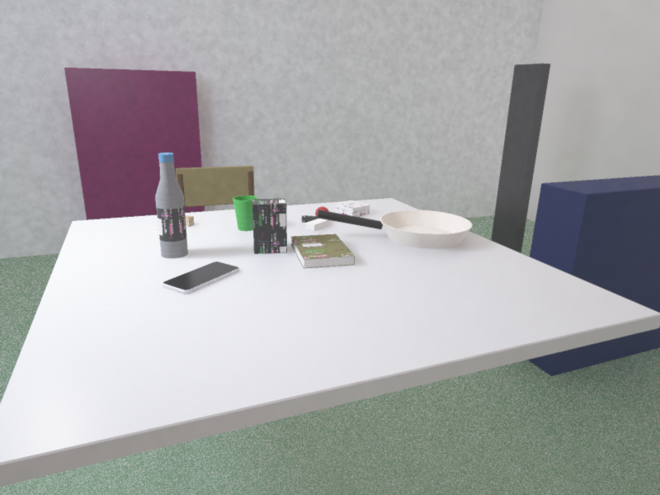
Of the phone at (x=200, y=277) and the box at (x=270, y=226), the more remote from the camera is the box.
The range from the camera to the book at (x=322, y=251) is 1.1 m.
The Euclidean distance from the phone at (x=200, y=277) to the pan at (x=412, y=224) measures 0.7 m.
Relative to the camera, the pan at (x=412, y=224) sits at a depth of 1.4 m.
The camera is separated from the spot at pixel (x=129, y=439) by 0.5 m.
